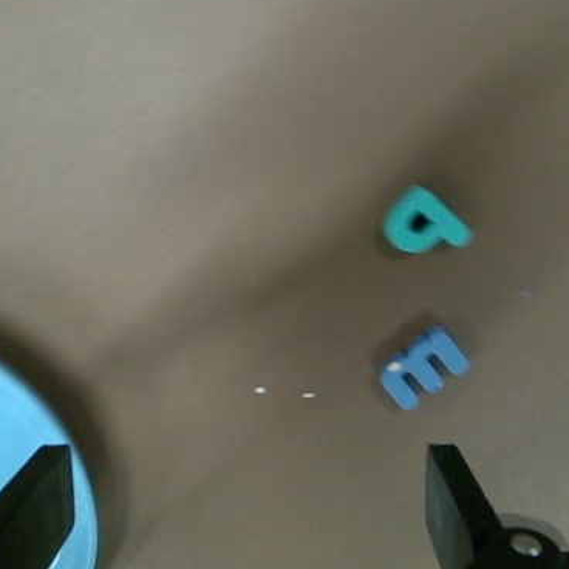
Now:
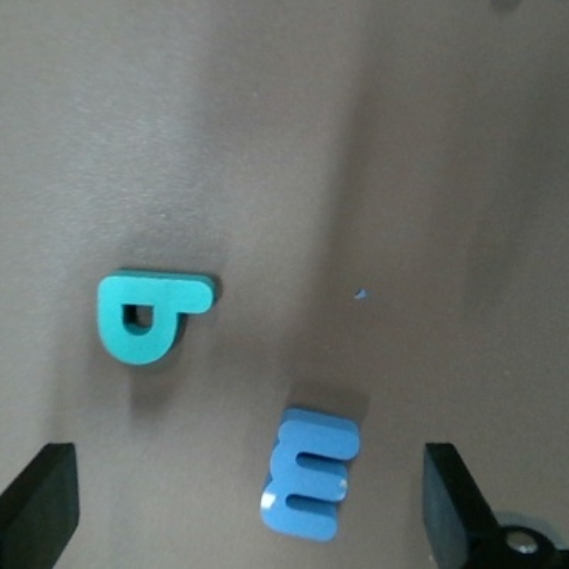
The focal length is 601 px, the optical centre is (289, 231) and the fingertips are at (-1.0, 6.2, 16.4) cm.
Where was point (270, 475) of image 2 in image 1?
[406, 353]
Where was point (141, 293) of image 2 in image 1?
[431, 211]
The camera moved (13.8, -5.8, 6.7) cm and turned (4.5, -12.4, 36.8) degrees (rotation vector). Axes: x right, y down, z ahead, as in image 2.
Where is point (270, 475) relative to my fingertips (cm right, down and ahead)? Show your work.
In image 1: (406, 353)
Lens distortion: small
Corrected for the turn = (406, 353) rotated by (-4.5, 12.4, -36.8) degrees = (615, 264)
Parallax in x = 615 - 270 = 345 px
Pixels from centre = 615 - 289 = 326 px
Depth = (focal length × move right - pixels from centre × move ahead) / parallax = (601 × 13.8 - 326 × 6.7) / 345 = (8293.8 - 2184.2) / 345 = 6109.6 / 345 = 17.7 cm
Right of the camera = (x - centre x) × depth / focal length = (270 - 289) × 17.7 / 601 = -0.6 cm
Down from the camera = (y - centre y) × depth / focal length = (475 - 231) × 17.7 / 601 = 7.2 cm
From the fingertips = (right, down, depth) - fingertips = (-0.6, 7.2, 17.7) - (-1.0, 6.2, 16.4) = (0.4, 1.0, 1.3) cm
If I closed now, would that point be between the fingertips? maybe
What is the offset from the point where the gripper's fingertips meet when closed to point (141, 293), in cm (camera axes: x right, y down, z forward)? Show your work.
In image 1: (431, 211)
Lens distortion: small
Corrected for the turn = (431, 211) rotated by (-4.5, 12.4, -36.8) degrees = (538, 127)
Parallax in x = 538 - 141 = 397 px
Pixels from centre = 538 - 289 = 249 px
Depth = (focal length × move right - pixels from centre × move ahead) / parallax = (601 × 13.8 - 249 × 6.7) / 397 = (8293.8 - 1668.3) / 397 = 6625.5 / 397 = 16.7 cm
Right of the camera = (x - centre x) × depth / focal length = (141 - 289) × 16.7 / 601 = -4.1 cm
Down from the camera = (y - centre y) × depth / focal length = (293 - 231) × 16.7 / 601 = 1.7 cm
From the fingertips = (right, down, depth) - fingertips = (-4.1, 1.7, 16.7) - (-1.0, 6.2, 16.4) = (-3.1, -4.5, 0.3) cm
If I closed now, would that point be between the fingertips? no
